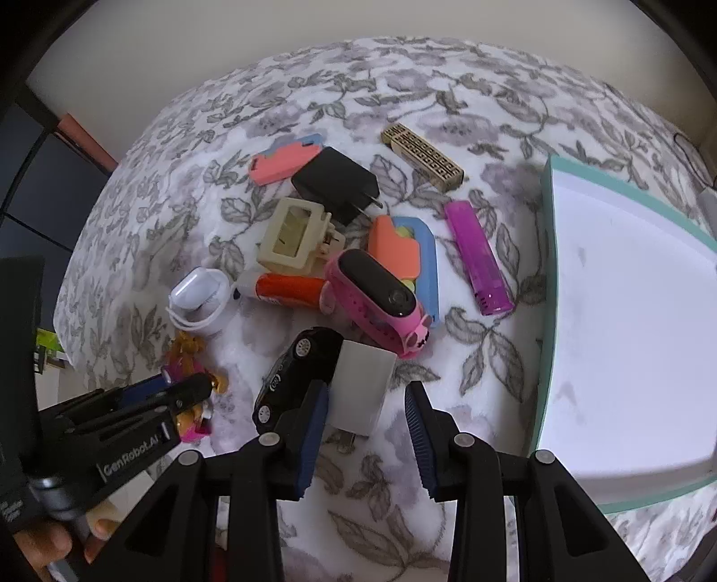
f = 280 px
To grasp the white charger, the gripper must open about 2.7 cm.
